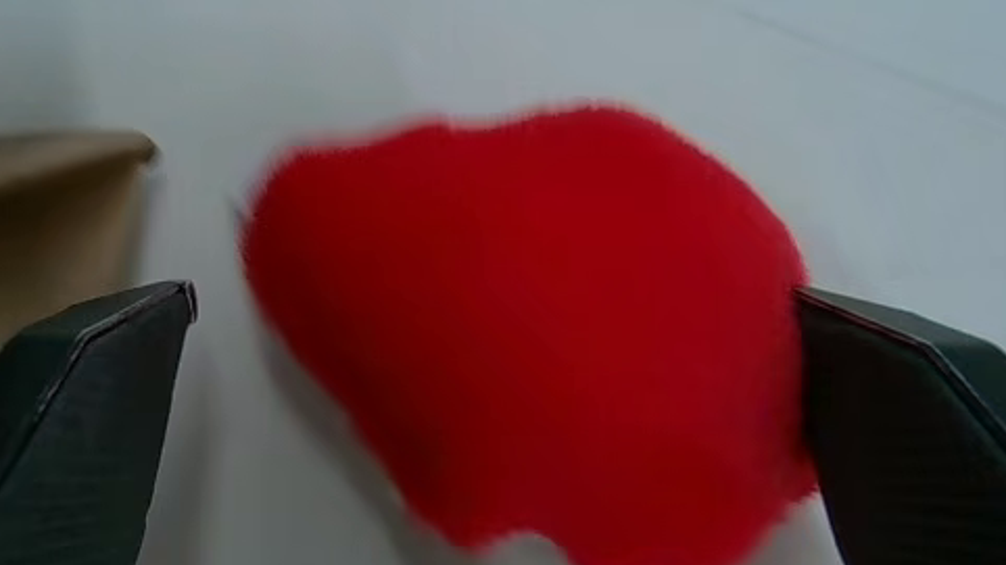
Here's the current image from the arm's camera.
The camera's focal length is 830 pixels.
the red plush toy how wide
Answer in cm. Return JSON.

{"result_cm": 5.8}

Depth estimate for the red plush toy, please. Answer in cm. Return JSON.

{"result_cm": 8.9}

